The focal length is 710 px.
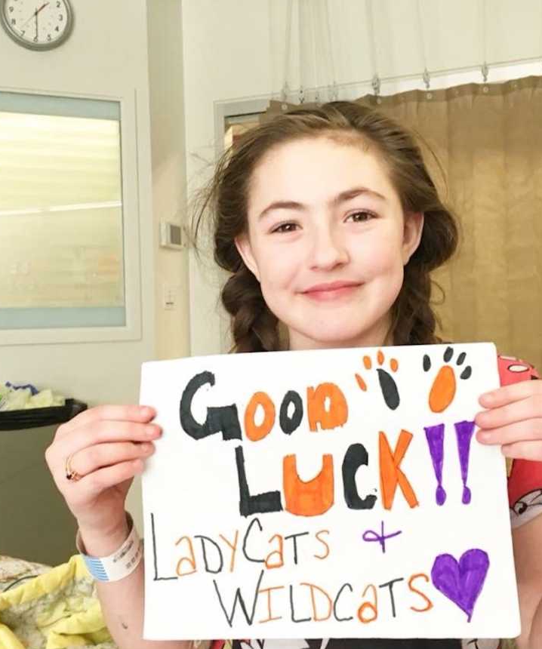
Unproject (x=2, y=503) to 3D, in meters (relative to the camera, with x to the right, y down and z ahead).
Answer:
(-0.97, 0.65, 2.57)

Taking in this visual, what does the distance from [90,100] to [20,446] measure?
1.44 meters

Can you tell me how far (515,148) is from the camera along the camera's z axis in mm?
2707

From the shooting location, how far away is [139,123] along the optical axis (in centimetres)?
307

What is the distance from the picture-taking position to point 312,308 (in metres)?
0.83

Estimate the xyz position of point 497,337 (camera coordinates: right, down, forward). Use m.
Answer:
(0.89, 0.05, 2.78)

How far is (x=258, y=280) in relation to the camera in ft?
3.34

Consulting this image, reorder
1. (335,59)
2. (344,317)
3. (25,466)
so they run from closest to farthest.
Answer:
1. (344,317)
2. (25,466)
3. (335,59)

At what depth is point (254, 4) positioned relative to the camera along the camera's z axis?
129 inches

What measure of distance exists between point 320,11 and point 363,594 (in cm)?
286

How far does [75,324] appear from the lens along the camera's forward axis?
299cm

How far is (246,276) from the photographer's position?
1.08 meters

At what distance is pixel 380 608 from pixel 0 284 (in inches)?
99.2

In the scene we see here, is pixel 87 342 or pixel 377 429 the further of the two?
pixel 87 342

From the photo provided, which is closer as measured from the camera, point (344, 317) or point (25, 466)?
point (344, 317)

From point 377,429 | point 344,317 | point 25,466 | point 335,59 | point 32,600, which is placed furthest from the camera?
point 335,59

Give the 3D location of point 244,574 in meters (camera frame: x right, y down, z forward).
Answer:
(-0.03, 0.24, 0.68)

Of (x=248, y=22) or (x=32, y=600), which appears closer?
(x=32, y=600)

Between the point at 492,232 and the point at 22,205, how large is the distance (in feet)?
6.12

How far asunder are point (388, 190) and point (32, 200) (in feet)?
7.72

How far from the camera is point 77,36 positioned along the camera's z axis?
118 inches

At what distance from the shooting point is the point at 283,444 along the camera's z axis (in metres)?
0.69

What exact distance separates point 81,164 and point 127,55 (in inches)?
19.9
